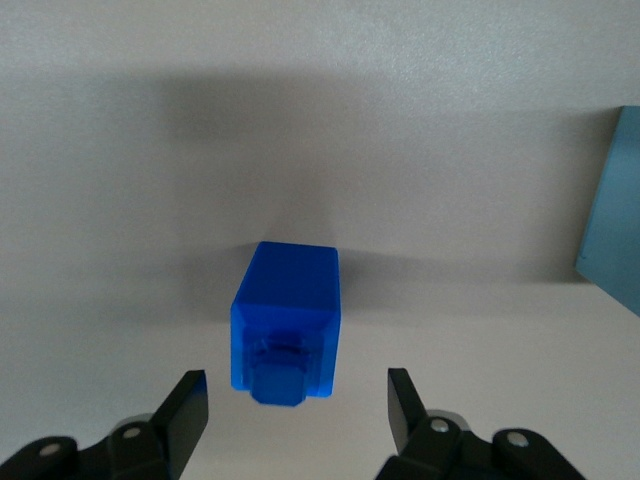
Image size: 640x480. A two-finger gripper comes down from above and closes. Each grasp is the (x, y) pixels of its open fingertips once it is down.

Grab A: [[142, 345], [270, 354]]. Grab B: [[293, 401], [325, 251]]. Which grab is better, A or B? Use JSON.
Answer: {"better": "B", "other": "finger_hits_object"}

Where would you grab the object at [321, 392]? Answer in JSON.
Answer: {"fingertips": [[211, 324], [360, 338]]}

